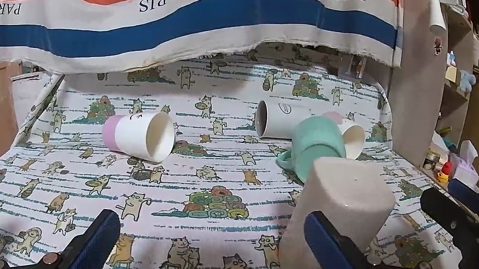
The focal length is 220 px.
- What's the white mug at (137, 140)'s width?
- 2.7 inches.
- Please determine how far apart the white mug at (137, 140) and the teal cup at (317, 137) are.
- 10.0 inches.
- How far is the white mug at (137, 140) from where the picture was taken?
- 12.0 inches.
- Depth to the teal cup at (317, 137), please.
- 10.7 inches.
